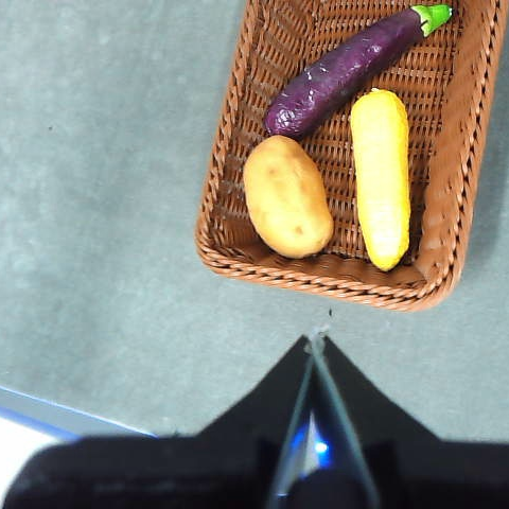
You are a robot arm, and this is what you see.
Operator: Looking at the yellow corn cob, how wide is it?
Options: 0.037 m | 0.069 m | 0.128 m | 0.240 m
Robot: 0.037 m
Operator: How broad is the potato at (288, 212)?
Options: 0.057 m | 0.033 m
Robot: 0.057 m
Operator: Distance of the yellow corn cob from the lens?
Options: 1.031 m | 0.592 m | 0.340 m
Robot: 0.340 m
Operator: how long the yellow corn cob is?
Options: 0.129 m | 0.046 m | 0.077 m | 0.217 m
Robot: 0.129 m
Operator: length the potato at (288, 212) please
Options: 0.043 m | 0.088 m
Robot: 0.088 m
